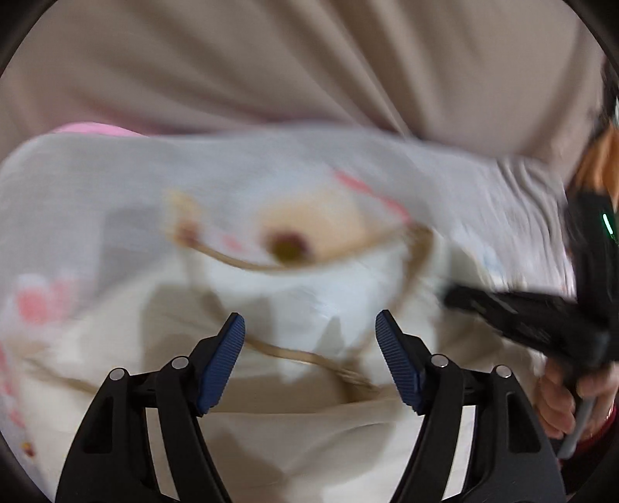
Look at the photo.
Operator: For this image, determine the depth of the point at <496, 129>. Reply in plain English.
Robot: The point at <496, 129> sits about 324 mm away.
Operator: What's the depth of the point at <349, 203> in this frame? Reply in plain English.
Robot: It's about 215 mm away.
Operator: In this picture, how far from the camera is the point at <155, 113>? Reply in plain English.
Robot: It's 206 mm away.
